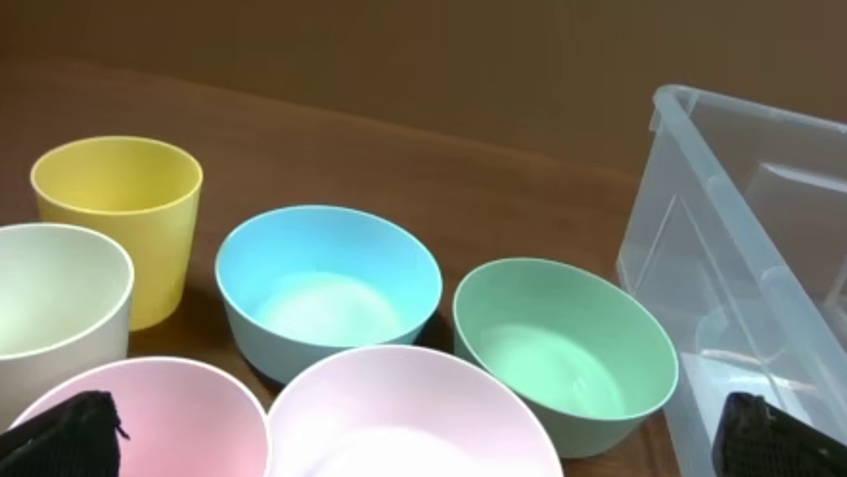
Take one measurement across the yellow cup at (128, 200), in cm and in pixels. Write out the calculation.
Actual size ≈ 8.5 cm
Edges: (79, 140), (185, 269)
Size in pixels = √((185 - 79)² + (269 - 140)²) = 167 px
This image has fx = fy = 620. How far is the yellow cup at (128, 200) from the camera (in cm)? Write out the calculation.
Distance from the camera = focal length · actual size / size in pixels = 620 · 8.5 / 167 = 31.6 cm
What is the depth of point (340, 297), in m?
0.378
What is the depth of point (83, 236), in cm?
25.8
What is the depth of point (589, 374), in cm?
36.1
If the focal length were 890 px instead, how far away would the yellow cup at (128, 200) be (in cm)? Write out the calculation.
Distance from the camera = focal length · actual size / size in pixels = 890 · 8.5 / 167 = 45.3 cm
